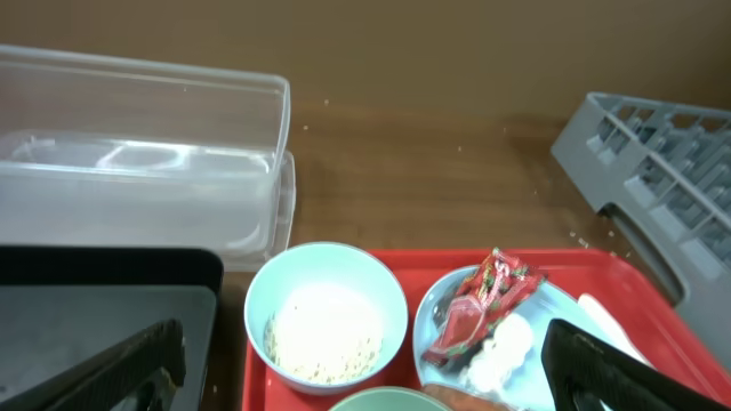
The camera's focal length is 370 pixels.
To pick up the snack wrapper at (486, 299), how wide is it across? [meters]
0.046 m
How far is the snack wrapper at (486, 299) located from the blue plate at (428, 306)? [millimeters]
49 mm
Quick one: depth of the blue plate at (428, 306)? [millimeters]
326 mm
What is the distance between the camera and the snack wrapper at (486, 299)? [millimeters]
320 mm
